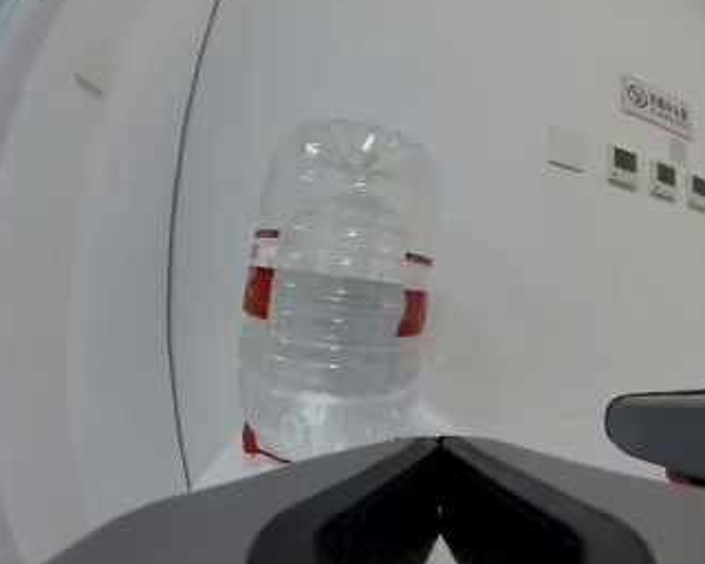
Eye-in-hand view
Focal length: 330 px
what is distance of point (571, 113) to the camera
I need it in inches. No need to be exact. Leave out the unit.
23
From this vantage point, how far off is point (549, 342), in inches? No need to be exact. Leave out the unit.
23
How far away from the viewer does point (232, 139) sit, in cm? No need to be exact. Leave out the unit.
62
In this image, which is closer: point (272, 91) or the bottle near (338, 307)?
bottle near (338, 307)
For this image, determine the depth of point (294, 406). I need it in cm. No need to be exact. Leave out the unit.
38
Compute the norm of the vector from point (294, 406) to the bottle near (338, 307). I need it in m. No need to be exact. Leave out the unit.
0.13
